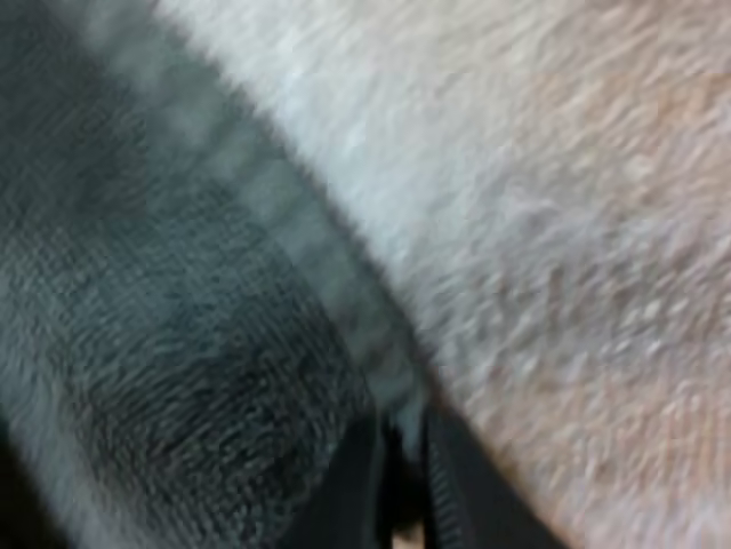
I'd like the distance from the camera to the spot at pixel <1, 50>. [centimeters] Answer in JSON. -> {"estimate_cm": 13.8}
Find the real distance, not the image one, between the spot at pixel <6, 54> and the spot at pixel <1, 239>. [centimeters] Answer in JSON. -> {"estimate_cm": 3.7}
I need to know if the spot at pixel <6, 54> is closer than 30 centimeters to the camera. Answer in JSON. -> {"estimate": true}
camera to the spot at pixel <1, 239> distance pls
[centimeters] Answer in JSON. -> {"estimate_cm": 14.5}
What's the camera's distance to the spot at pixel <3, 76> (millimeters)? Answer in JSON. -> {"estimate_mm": 141}
